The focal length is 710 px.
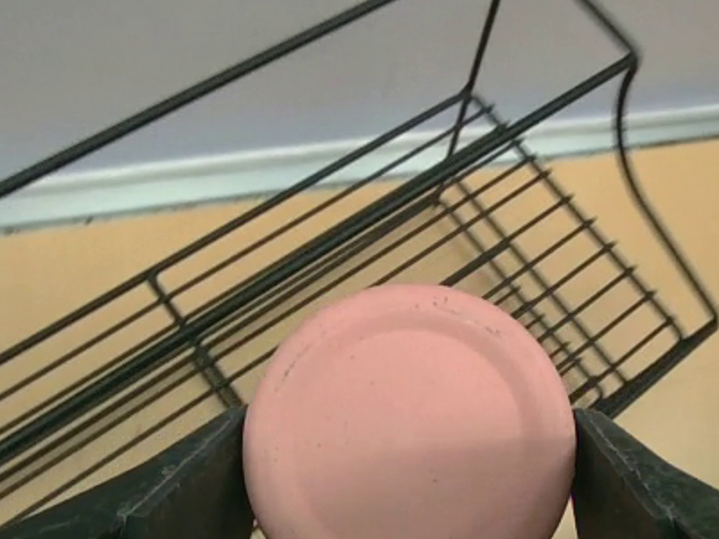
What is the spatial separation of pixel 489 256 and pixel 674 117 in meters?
0.268

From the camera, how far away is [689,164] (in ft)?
1.909

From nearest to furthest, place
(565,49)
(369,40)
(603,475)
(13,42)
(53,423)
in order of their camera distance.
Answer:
(603,475) < (53,423) < (13,42) < (369,40) < (565,49)

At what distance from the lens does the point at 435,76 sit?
521 millimetres

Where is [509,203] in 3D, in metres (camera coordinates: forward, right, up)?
(0.547, 0.117, 0.051)

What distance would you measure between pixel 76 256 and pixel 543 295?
0.322 meters

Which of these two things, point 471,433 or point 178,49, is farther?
point 178,49

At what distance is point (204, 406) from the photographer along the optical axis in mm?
470

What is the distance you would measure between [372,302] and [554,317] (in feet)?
1.319

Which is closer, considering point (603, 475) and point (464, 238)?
point (603, 475)

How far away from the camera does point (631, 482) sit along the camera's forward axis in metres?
0.094

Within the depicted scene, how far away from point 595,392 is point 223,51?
336 millimetres

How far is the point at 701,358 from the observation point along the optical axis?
19.83 inches

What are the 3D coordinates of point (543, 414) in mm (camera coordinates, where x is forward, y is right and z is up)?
(122, 33, -26)

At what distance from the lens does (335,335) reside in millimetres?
130

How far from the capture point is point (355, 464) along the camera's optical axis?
123 millimetres

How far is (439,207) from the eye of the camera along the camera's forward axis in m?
0.543

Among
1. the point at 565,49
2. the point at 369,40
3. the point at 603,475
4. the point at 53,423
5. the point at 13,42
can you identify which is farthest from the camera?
the point at 565,49

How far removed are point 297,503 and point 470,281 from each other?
41.0 centimetres

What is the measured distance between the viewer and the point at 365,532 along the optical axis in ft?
0.392

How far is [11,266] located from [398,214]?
0.879 feet

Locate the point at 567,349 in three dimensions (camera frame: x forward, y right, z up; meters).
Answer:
(0.492, 0.150, -0.057)

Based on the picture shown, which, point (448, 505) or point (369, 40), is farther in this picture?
point (369, 40)
